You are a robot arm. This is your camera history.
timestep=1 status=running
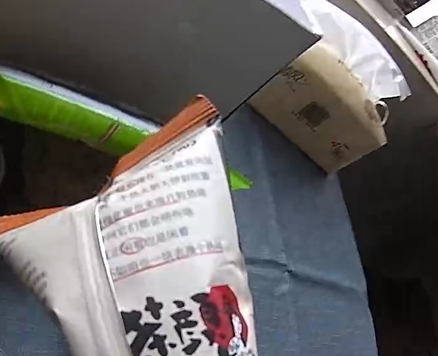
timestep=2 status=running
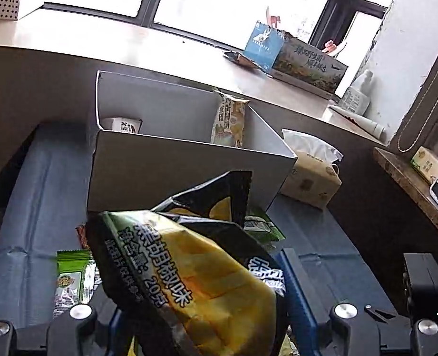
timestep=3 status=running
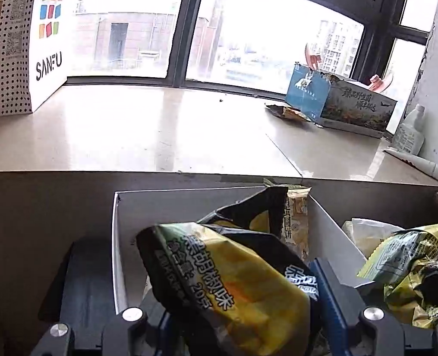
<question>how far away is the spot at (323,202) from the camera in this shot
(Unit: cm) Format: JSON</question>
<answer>{"estimate_cm": 46.6}</answer>
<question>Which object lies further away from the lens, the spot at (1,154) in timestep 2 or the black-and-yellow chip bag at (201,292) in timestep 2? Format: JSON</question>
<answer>{"estimate": "spot at (1,154) in timestep 2"}</answer>
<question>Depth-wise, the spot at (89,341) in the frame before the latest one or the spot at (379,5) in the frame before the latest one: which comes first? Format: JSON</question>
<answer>{"estimate": "spot at (89,341) in the frame before the latest one"}</answer>
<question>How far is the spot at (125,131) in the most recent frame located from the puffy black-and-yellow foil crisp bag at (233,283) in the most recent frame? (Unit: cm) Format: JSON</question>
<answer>{"estimate_cm": 44.6}</answer>
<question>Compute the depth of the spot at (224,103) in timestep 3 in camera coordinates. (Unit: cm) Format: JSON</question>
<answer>{"estimate_cm": 74.9}</answer>
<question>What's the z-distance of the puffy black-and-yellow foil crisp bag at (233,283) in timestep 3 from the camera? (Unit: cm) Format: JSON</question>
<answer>{"estimate_cm": 7.7}</answer>
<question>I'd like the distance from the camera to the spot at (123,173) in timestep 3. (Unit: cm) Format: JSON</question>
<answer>{"estimate_cm": 35.4}</answer>
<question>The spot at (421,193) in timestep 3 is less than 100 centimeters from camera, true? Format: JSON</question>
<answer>{"estimate": true}</answer>
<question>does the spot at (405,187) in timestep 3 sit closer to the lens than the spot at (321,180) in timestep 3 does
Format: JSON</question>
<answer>{"estimate": false}</answer>
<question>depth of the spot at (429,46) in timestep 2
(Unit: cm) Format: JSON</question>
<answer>{"estimate_cm": 67.2}</answer>
